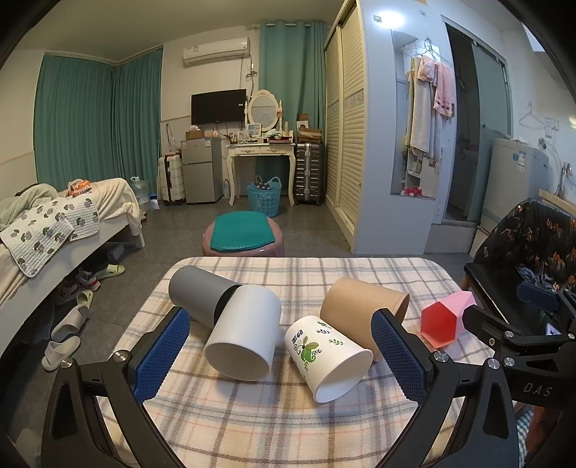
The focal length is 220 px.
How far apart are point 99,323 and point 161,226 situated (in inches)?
53.11

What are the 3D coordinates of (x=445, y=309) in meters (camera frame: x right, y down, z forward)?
(0.213, 0.080, 0.220)

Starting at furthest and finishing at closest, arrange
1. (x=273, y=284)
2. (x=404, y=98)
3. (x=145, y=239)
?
(x=145, y=239), (x=404, y=98), (x=273, y=284)

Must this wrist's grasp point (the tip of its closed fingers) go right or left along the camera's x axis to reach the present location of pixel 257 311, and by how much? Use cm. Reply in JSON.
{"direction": "left", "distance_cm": 2.5}

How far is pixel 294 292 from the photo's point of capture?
0.360 meters

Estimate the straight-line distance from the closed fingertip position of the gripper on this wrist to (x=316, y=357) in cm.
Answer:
9.3

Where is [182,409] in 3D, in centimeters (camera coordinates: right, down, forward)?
(-10.4, 17.3, 17.3)

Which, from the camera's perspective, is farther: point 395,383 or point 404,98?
point 404,98

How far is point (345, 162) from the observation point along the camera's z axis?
173.5 centimetres

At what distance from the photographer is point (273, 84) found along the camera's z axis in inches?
87.33

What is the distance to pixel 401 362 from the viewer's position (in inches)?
2.79

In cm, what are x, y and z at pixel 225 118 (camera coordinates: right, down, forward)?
(-69.6, -162.3, 241.1)

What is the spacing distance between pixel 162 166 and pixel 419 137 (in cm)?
273.5

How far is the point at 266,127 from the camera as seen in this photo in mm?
2430

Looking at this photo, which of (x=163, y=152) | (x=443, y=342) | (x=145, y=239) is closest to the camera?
(x=443, y=342)

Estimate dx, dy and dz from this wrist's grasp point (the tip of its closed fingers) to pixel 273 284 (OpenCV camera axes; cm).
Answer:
(-1.1, 3.0, 24.9)

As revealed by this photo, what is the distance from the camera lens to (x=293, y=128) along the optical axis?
245.5 centimetres

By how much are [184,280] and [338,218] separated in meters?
1.847

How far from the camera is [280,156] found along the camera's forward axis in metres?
2.493

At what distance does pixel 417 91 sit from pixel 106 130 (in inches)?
151.28

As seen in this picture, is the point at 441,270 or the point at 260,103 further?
the point at 260,103

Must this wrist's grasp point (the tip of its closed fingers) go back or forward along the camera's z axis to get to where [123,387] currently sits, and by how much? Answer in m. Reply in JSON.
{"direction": "back", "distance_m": 0.084}

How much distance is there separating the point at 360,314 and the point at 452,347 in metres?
0.175

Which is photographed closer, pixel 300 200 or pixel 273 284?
pixel 273 284

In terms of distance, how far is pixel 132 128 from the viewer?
2.486 meters

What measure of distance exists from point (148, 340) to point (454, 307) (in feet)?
1.050

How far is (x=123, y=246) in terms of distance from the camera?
1.518 m
